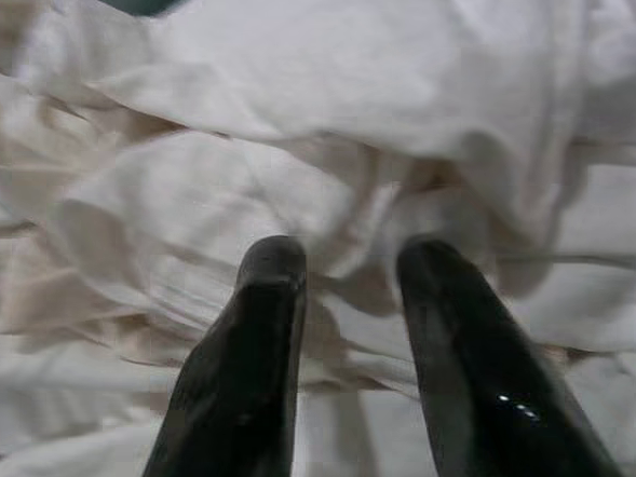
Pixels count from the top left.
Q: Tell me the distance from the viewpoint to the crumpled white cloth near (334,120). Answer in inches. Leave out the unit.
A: 4
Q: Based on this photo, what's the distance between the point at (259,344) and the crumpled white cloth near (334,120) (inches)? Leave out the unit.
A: 2
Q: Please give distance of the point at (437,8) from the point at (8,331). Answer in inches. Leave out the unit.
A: 6
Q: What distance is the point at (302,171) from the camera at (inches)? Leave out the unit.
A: 4
